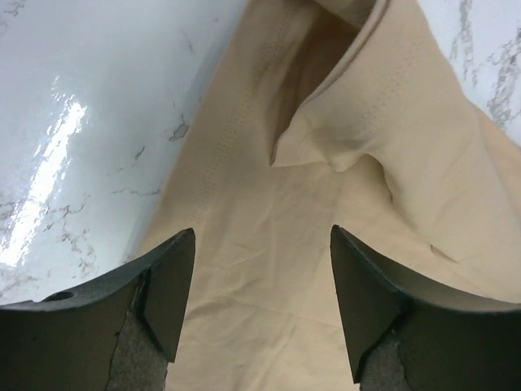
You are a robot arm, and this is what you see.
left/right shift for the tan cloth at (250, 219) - left by 0.7 cm
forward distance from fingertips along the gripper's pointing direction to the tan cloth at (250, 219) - 2.4 cm
